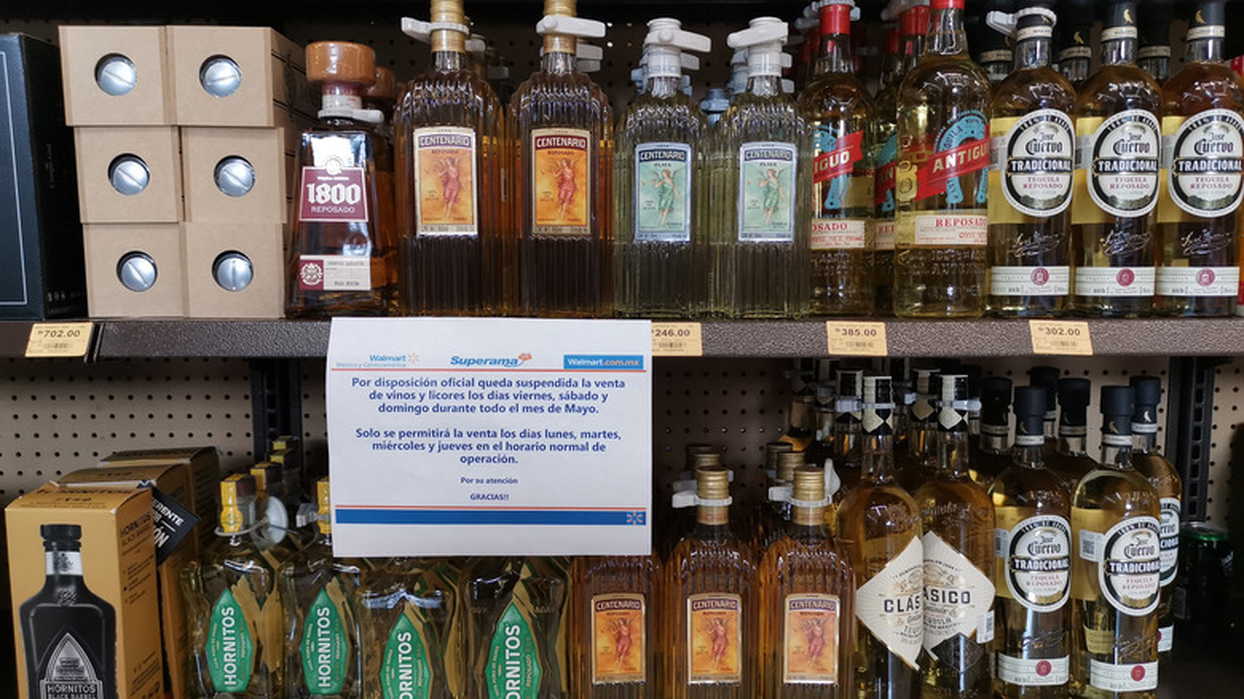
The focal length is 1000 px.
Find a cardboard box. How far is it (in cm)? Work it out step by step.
Location: (238, 77)
Edges: (169, 61), (310, 90)
Apparent size = sqrt((310 - 169)**2 + (90 - 61)**2) = 144 px
Actual size ~ 12.5 cm
Depth = focal length * actual size / apparent size = 1000 * 12.5 / 144 = 86.8 cm
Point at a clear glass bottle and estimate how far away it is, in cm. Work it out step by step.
Location: (662, 185)
Edges: (656, 316), (669, 19)
Apparent size = sqrt((669 - 656)**2 + (316 - 19)**2) = 297 px
Actual size ~ 26.4 cm
Depth = focal length * actual size / apparent size = 1000 * 26.4 / 297 = 88.9 cm
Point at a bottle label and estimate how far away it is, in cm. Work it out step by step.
Location: (897, 604)
Edges: (893, 653), (913, 538)
Apparent size = sqrt((913 - 893)**2 + (653 - 538)**2) = 117 px
Actual size ~ 10.7 cm
Depth = focal length * actual size / apparent size = 1000 * 10.7 / 117 = 91.5 cm
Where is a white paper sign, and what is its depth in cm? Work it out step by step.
Location: (492, 436)
Edges: (329, 433), (651, 439)
Apparent size = sqrt((651 - 329)**2 + (439 - 433)**2) = 322 px
Actual size ~ 28.1 cm
Depth = focal length * actual size / apparent size = 1000 * 28.1 / 322 = 87.3 cm
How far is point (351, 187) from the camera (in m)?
0.876
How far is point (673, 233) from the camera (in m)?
0.874
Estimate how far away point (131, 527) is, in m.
0.883
